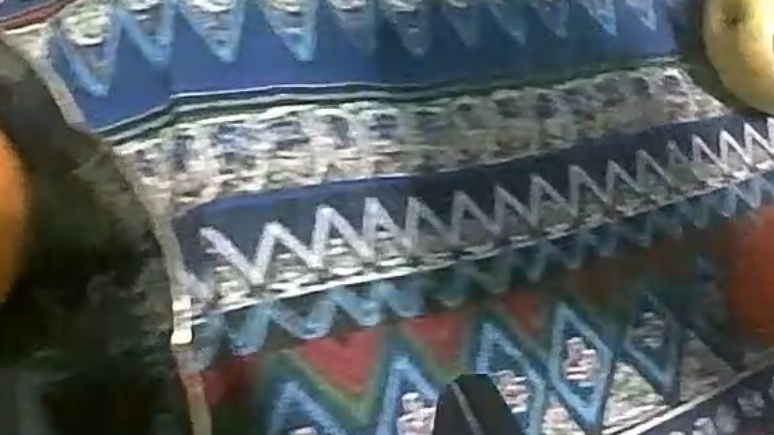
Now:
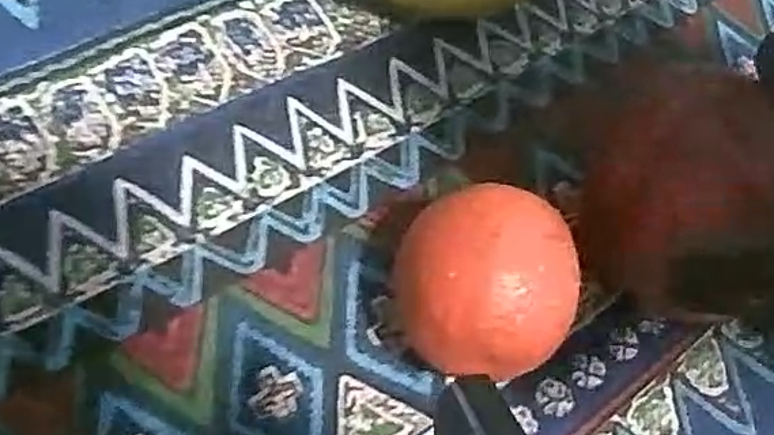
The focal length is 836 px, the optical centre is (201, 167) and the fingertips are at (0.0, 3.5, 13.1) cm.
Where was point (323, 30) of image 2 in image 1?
[686, 100]
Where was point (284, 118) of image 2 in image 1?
[665, 153]
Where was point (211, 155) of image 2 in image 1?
[625, 164]
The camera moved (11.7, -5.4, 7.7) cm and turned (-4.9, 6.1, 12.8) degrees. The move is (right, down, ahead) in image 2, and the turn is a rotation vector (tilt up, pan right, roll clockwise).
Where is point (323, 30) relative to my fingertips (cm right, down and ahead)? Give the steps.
Match in image 1: (686, 100)
Lens distortion: too large to triangulate
Depth by eye ≈ 23.7 cm
Right of the camera = (x − centre x) × depth / focal length = (323 − 201) × 23.7 / 836 = 3.5 cm
Down from the camera = (y − centre y) × depth / focal length = (30 − 167) × 23.7 / 836 = -3.9 cm
Offset = (right, down, depth) − fingertips = (3.5, -3.9, 23.7) − (0.0, 3.5, 13.1) = (3.5, -7.4, 10.6) cm
Is that point where the fingertips would close? no
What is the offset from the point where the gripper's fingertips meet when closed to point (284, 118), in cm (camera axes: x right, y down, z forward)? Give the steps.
Match in image 1: (665, 153)
Lens distortion: too large to triangulate
Depth by eye ≈ 22.4 cm
Right of the camera = (x − centre x) × depth / focal length = (284 − 201) × 22.4 / 836 = 2.2 cm
Down from the camera = (y − centre y) × depth / focal length = (118 − 167) × 22.4 / 836 = -1.3 cm
Offset = (right, down, depth) − fingertips = (2.2, -1.3, 22.4) − (0.0, 3.5, 13.1) = (2.2, -4.8, 9.3) cm
Is that point where the fingertips would close? no
